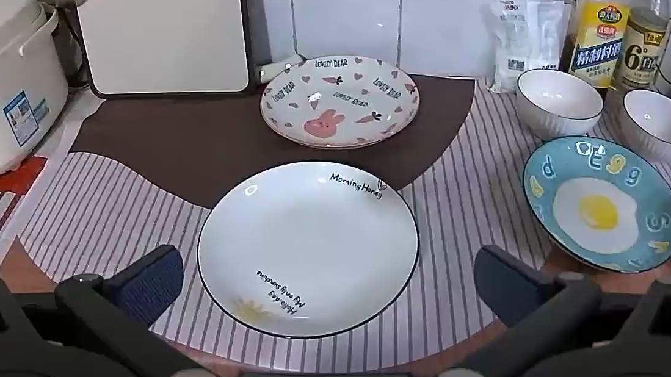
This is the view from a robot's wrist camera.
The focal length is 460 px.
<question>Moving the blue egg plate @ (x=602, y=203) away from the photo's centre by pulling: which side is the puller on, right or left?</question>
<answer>right</answer>
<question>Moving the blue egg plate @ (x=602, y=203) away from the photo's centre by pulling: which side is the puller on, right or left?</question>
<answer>right</answer>
